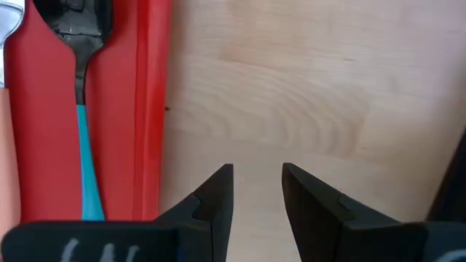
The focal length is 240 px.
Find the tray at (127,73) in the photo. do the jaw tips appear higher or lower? lower
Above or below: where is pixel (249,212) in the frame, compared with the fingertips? below
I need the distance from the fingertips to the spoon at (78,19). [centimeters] 12.2 centimetres
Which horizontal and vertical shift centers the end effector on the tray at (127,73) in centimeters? left: 7.2 centimetres / up: 4.0 centimetres
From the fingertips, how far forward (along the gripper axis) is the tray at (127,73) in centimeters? 4.1 centimetres
